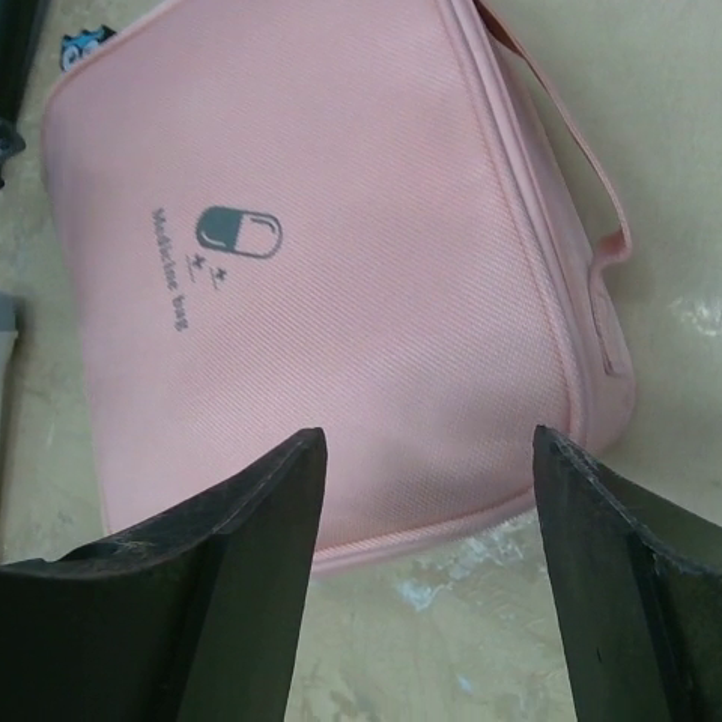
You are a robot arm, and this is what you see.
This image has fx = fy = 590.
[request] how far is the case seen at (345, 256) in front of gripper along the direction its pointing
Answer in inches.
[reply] 3.0 in
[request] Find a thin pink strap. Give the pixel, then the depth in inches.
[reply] (611, 205), 10.3 in
